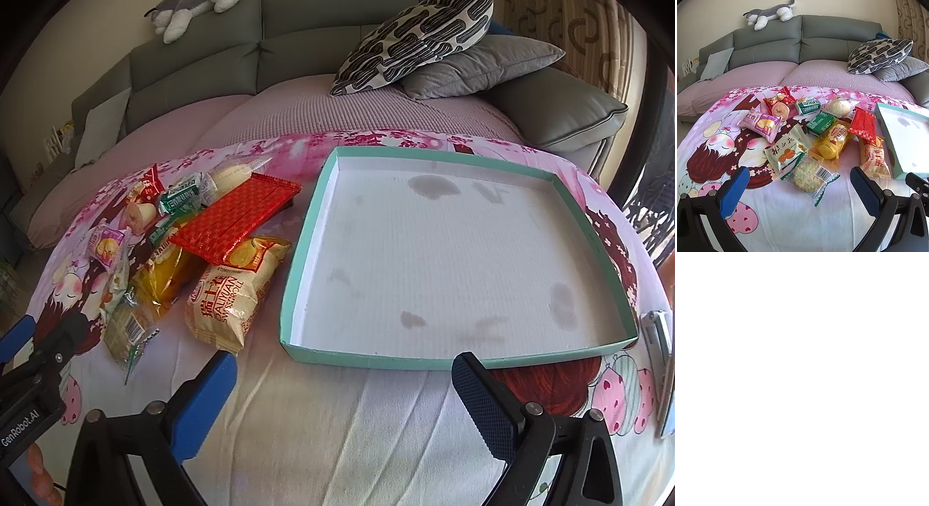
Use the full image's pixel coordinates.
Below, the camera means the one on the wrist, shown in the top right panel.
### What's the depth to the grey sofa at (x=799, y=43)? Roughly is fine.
It's 35 inches away.

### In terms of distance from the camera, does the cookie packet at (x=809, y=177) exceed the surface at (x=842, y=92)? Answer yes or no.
No.

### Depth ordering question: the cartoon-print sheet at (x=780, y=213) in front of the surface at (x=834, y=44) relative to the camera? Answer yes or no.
Yes.

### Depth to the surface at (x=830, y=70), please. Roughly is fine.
Roughly 23 inches.

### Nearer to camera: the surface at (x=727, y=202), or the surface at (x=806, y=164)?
That would be the surface at (x=727, y=202).

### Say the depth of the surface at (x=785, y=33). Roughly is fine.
It's about 33 inches away.

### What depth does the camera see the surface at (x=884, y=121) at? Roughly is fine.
It's 9 inches away.

